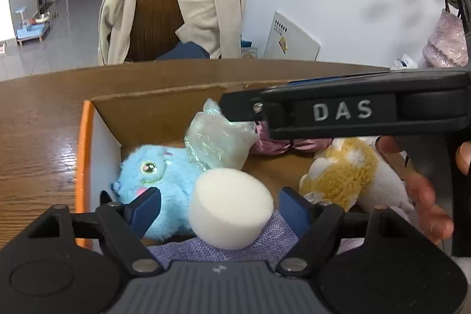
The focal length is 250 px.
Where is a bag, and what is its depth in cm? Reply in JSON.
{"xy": [218, 140], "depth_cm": 20.5}
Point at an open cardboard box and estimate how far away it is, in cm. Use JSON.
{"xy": [84, 157], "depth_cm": 15.4}
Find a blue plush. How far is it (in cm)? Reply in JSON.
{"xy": [157, 174], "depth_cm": 19.1}
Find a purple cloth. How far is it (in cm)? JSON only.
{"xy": [220, 254], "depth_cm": 16.1}
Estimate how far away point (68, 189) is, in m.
0.206
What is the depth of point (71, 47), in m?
1.824
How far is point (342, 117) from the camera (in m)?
0.090
